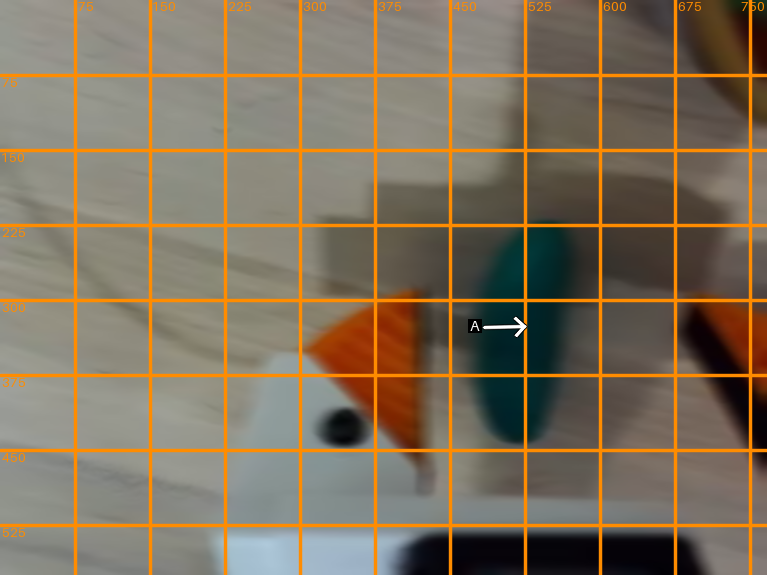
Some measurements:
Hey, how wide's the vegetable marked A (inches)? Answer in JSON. {"value_in": 1.3}
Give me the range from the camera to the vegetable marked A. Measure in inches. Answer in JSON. {"value_in": 7.7}
